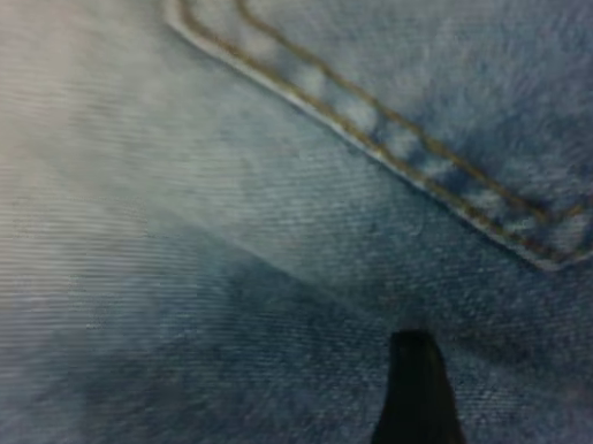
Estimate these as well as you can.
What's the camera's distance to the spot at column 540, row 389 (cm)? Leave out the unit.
13.2
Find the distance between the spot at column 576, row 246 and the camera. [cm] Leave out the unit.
12.3
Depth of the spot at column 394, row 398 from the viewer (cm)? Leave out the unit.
10.1
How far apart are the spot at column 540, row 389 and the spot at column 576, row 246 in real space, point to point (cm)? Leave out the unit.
2.9
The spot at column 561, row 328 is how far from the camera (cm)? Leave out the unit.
12.9
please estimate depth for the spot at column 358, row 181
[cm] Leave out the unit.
12.7
